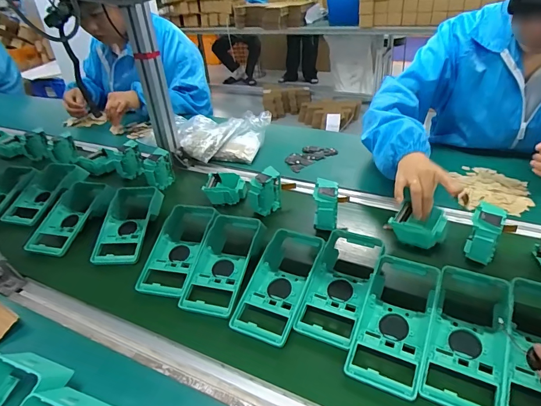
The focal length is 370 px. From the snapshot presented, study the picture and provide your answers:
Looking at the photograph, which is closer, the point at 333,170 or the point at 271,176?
the point at 271,176

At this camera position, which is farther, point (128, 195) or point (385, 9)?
point (385, 9)

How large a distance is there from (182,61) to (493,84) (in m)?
0.919

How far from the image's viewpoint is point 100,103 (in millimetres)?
1430

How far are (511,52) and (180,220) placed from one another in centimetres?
75.5

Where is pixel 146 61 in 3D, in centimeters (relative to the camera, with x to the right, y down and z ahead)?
(-26.4, -30.1, 78.2)

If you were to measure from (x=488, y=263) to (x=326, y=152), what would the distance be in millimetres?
461

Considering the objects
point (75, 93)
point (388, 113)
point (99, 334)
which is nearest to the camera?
point (99, 334)

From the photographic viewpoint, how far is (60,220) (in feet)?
2.312

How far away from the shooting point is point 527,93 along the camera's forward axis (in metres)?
0.794

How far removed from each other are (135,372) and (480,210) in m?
0.532

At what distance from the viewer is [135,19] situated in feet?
2.417

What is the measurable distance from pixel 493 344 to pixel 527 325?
153 mm

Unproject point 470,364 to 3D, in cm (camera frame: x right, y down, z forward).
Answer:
(22.5, 18.1, 41.2)

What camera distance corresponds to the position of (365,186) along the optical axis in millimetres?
812

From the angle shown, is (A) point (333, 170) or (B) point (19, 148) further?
(B) point (19, 148)

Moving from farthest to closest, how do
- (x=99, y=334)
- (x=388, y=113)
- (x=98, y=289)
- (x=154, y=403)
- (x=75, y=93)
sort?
(x=75, y=93) > (x=388, y=113) > (x=98, y=289) > (x=99, y=334) > (x=154, y=403)

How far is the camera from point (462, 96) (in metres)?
0.830

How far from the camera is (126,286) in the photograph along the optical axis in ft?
1.876

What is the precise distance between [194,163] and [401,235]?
1.799ft

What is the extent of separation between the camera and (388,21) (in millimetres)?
2583

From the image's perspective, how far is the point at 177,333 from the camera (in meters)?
0.647

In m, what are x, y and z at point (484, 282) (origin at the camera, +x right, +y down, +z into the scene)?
(0.289, 0.108, 0.496)
